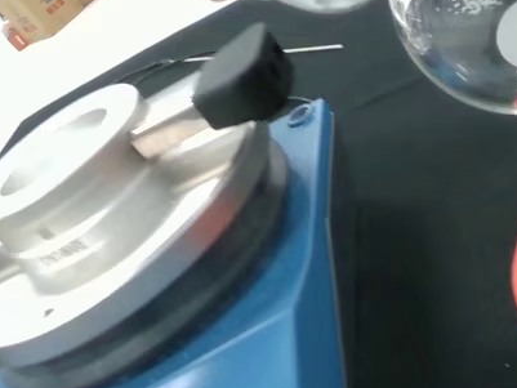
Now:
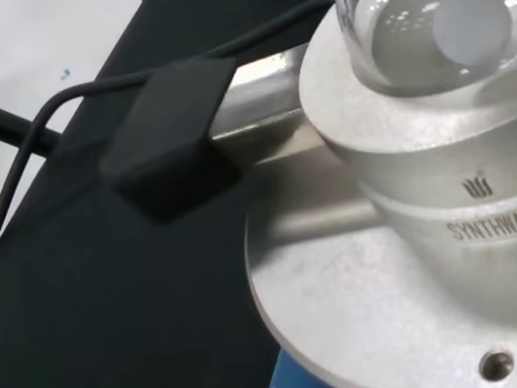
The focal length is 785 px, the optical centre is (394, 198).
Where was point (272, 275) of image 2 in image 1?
out of view
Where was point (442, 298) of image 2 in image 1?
[38, 294]
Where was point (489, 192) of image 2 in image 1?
[52, 234]
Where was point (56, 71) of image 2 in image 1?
out of view
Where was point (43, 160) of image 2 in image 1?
out of view
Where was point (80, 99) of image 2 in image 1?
out of view
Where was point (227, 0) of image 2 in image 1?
hidden
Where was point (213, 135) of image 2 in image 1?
out of view
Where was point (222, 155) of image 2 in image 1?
out of view
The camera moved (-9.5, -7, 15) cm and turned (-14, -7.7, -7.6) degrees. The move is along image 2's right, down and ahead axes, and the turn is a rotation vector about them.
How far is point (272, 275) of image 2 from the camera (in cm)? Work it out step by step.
Same point in image 1: out of view, so can't triangulate
Estimated depth ≈ 17.1 cm
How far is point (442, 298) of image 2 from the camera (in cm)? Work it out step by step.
Same point in image 1: (38, 294)
Lens distortion: small
With the camera's turn undone = (38, 294) rotated by (14, 7.7, 7.6) degrees = (160, 62)
Shift in x = 160 - 442 = -282 px
Pixels from centre = 160 - 394 = -234 px
Depth = (focal length · move right - pixels from centre · move ahead) / shift = (785 · (-9.5) - (-234) · 15) / (-282) = (-7457.5 - (-3510)) / (-282) = -3947.5 / (-282) = 14.0 cm
